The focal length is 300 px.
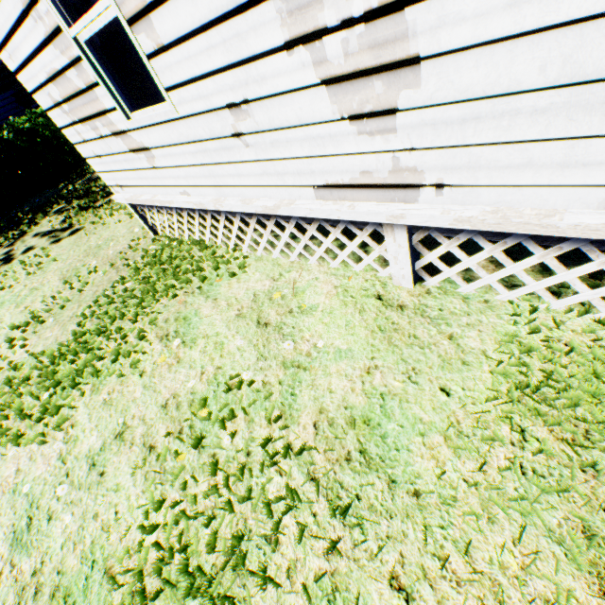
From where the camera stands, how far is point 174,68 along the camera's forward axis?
2484 millimetres

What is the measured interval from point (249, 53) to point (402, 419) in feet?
8.89

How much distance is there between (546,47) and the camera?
129 cm

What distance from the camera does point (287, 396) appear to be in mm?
2551

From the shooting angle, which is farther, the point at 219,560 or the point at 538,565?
the point at 219,560

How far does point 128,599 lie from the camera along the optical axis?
1958 millimetres

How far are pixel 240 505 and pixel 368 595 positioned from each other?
0.93 meters

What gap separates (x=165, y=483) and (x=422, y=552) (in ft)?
6.29

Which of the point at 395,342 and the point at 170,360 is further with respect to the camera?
the point at 170,360

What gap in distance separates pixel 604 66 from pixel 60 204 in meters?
12.6

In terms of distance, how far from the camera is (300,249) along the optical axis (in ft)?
11.7

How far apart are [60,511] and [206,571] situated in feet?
5.10

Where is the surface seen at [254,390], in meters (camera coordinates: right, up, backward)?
(-0.40, -0.75, -2.56)

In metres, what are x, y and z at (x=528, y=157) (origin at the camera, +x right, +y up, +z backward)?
(1.20, 0.77, -1.61)

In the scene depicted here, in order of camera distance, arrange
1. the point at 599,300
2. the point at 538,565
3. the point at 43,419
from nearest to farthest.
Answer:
the point at 538,565 → the point at 599,300 → the point at 43,419

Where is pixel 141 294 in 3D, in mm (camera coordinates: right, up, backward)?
(-2346, 117, -4402)

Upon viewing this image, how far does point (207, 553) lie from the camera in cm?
196

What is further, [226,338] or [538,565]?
[226,338]

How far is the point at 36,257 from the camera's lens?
7.38 meters

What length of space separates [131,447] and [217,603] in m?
1.50

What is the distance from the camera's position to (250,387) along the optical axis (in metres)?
2.70

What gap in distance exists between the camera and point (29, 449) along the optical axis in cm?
295

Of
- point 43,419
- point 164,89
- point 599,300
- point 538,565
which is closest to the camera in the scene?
point 538,565
